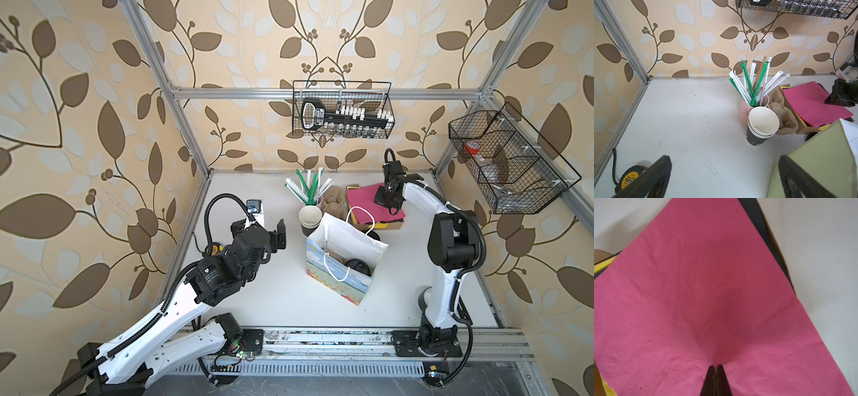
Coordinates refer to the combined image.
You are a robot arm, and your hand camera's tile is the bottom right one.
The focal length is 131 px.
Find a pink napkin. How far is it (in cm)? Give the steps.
Location: (696, 285)
Opposite edges: (614, 391), (789, 281)
Size in the image = √((789 - 614)² + (391 - 281)²) = 207 px
Physical size ≈ 19.3 cm
Distance = focal length · physical size / size in the image = 131 · 19.3 / 207 = 12.2 cm
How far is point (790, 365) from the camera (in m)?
0.110
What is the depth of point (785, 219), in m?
0.151
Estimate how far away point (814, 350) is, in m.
0.107
